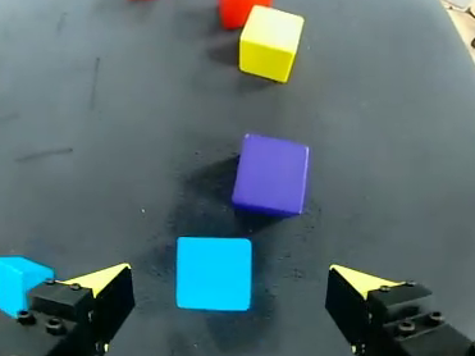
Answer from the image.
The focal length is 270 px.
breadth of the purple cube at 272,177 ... 2.9 centimeters
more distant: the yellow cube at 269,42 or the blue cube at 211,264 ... the yellow cube
